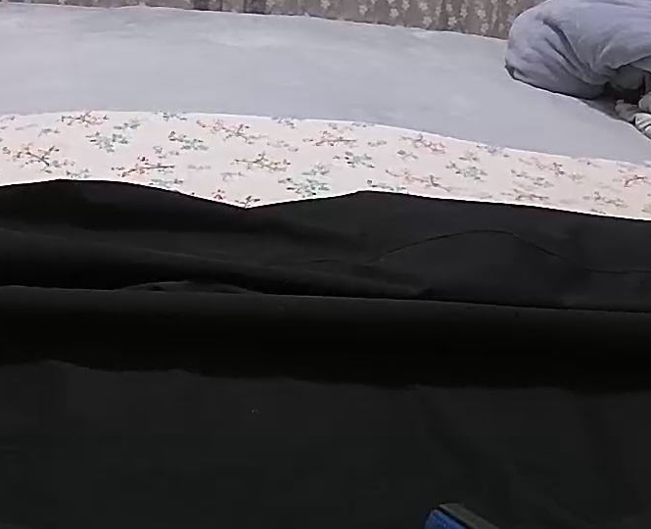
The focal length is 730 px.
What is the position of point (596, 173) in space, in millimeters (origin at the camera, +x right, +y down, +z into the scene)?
(318, -109, 805)

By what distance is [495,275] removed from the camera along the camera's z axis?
49.2cm

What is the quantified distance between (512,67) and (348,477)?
3.565ft

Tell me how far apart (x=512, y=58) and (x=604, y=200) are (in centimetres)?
59.7

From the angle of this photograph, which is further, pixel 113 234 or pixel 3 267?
pixel 113 234

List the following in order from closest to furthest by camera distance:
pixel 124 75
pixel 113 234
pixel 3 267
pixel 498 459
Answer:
pixel 498 459, pixel 3 267, pixel 113 234, pixel 124 75

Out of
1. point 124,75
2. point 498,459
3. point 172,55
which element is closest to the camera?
point 498,459

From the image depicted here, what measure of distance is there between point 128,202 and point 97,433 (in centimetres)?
22.9

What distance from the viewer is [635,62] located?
3.376ft

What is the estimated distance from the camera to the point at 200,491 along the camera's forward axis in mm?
299

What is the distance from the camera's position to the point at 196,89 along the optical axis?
880mm

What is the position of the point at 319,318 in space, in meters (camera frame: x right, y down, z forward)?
(-0.003, 0.029, 0.390)

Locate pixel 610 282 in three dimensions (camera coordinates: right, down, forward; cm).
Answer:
(22.3, 1.0, 53.9)

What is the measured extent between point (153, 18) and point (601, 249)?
1.021m

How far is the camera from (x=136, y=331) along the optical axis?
0.374 m

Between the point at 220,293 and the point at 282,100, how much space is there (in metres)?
0.518

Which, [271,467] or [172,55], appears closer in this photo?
[271,467]

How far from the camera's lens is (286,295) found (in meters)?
0.397

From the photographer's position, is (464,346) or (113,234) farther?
(113,234)

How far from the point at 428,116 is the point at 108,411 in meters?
0.661

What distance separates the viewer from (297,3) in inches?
93.28

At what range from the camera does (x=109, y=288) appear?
1.367 feet

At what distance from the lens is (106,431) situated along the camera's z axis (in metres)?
0.321
